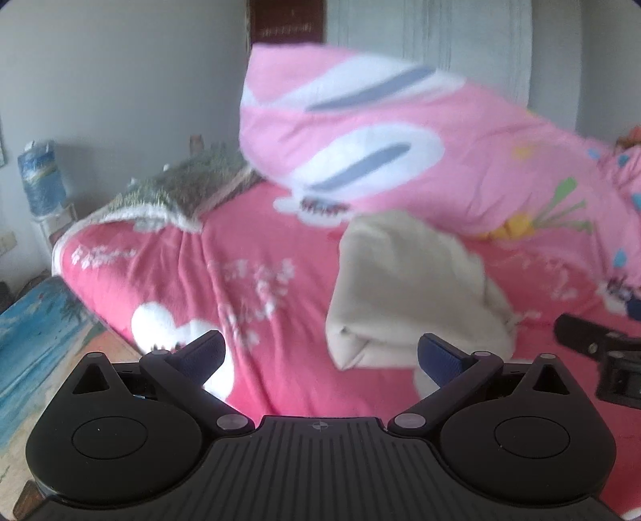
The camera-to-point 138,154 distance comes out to 65.9 in.
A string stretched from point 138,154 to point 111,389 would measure 84.6 in.
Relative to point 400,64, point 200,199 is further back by 5.5 in.
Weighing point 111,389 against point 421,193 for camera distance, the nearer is point 111,389.
